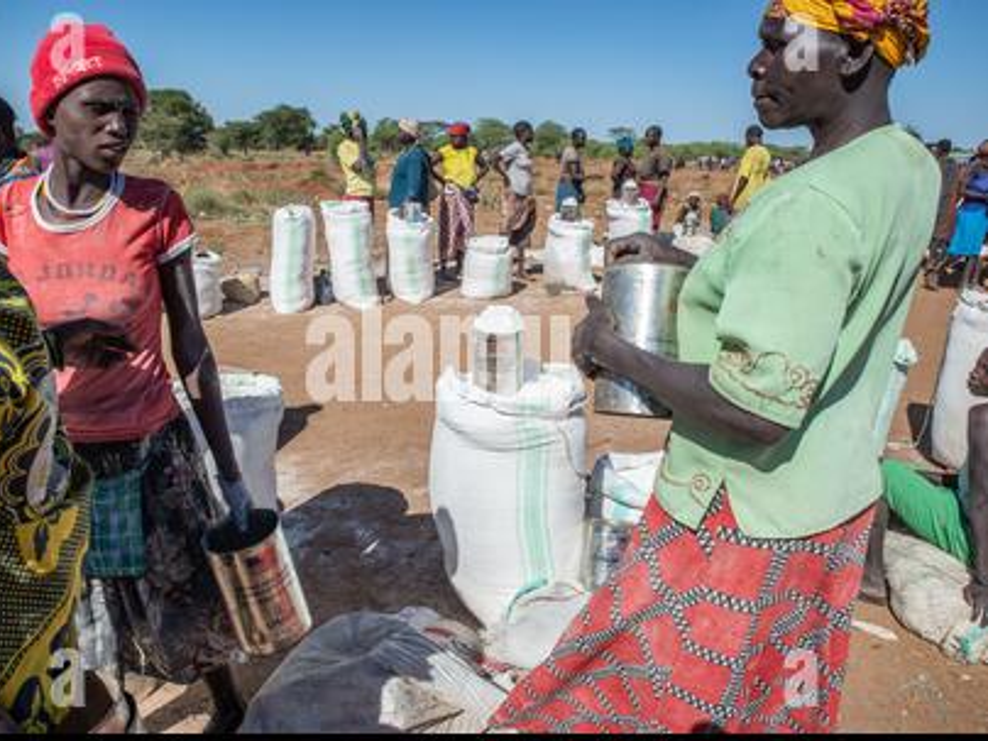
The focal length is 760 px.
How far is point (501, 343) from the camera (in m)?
2.248
